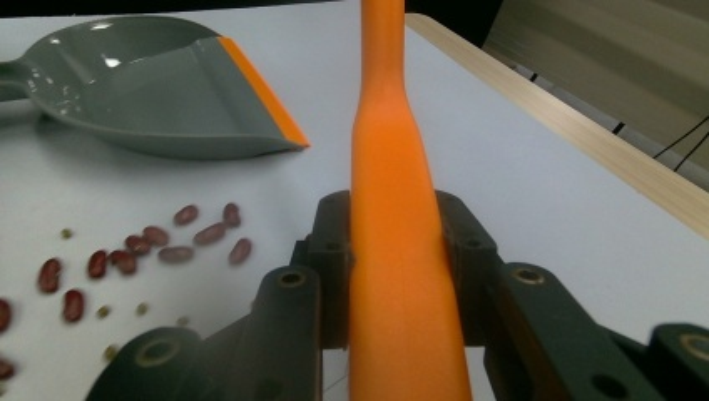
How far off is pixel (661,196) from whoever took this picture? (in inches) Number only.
11.5
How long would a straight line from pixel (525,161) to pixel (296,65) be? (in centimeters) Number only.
21.5
